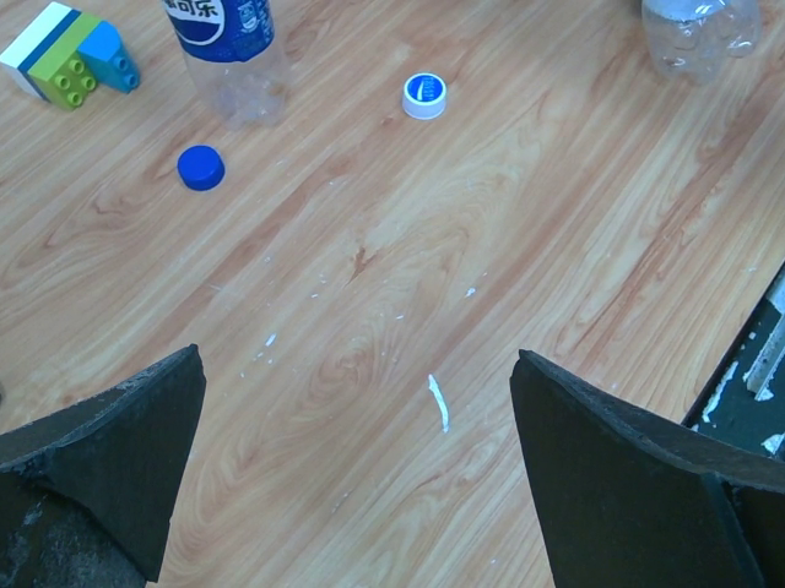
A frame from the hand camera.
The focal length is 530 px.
To drag the blue cap near 199,164 toward the middle of the image, which side of it do you hold, left or right? Answer: right
Measured horizontally, which side edge of the photo is a shorter distance from the bottle near 236,58: right or left? Answer: left
If fog creeps into the image from the top edge, which of the blue cap near 199,164 or the bottle near 236,58 is swallowed first? Answer: the bottle
